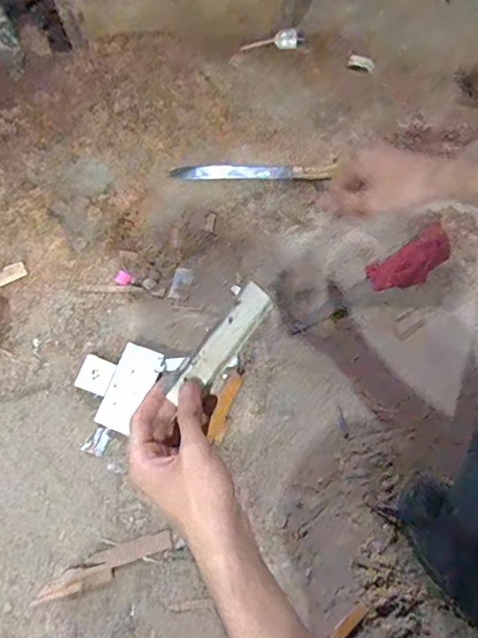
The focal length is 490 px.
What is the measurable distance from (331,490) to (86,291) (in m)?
0.480

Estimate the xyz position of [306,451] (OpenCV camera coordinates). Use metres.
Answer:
(0.094, 0.185, 0.669)

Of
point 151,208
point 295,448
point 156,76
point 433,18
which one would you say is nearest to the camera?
point 295,448

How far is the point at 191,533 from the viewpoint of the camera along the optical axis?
0.336 meters

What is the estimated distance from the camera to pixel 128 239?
2.638 ft

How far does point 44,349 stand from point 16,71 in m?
0.558

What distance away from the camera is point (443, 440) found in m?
0.660

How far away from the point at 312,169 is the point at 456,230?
25.5 cm

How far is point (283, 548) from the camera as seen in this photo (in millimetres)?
616

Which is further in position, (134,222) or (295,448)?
(134,222)

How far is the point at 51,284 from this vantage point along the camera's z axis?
0.787 m

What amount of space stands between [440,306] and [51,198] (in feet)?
2.187

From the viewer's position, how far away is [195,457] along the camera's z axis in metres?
0.352

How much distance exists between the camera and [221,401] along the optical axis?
691 millimetres

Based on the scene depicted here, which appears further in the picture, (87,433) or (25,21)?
(25,21)

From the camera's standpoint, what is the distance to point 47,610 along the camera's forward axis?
1.959ft

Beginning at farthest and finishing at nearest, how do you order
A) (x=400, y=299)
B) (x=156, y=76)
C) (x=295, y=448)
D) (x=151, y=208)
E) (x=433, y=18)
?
(x=433, y=18) > (x=156, y=76) > (x=151, y=208) > (x=400, y=299) > (x=295, y=448)

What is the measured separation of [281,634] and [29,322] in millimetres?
608

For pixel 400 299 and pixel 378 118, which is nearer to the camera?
pixel 400 299

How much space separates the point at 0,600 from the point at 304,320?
55.6cm

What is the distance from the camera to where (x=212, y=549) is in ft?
1.073

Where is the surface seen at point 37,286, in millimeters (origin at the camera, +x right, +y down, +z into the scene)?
(-326, -51, 785)

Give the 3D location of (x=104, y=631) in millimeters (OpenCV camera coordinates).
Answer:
(-166, 387, 584)
